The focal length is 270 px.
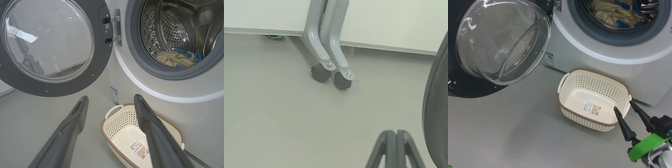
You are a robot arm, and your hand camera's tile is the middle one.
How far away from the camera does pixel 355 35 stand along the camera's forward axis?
0.95 meters

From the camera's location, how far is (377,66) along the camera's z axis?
1078mm

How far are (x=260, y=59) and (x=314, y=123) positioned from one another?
312mm

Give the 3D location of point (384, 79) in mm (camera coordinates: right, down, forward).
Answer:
(184, -17, 1014)

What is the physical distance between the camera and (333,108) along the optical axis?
2.698ft

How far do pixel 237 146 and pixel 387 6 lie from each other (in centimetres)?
62.2

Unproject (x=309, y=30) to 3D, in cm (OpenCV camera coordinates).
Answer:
(-7.5, -15.9, 84.5)

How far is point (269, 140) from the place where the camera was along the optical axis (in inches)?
26.72

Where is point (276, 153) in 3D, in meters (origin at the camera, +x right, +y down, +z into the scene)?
(-0.136, 0.162, 0.654)

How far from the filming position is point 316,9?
0.82 meters

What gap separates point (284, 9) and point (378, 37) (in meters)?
0.35

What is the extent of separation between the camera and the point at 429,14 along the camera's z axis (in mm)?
989

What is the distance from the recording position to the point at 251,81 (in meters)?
0.84

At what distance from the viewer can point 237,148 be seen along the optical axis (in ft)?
2.12

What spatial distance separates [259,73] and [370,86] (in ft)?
1.18

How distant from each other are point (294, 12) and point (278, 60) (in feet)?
0.62

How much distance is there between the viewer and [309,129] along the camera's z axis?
2.416 ft
